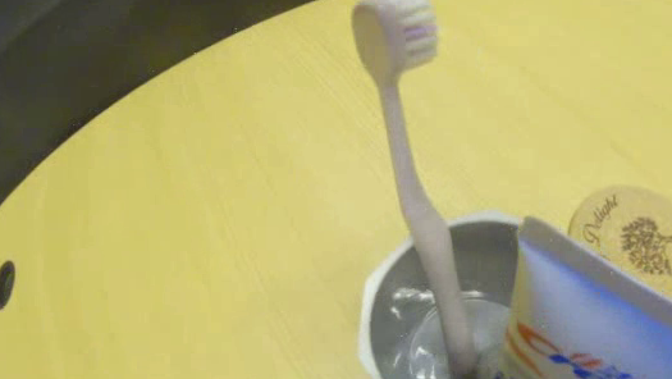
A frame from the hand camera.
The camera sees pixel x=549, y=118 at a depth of 29.2 cm.
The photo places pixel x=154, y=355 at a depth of 26.1 cm.
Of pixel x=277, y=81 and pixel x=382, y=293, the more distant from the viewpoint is pixel x=277, y=81.
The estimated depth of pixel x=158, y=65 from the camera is 50.5 cm.
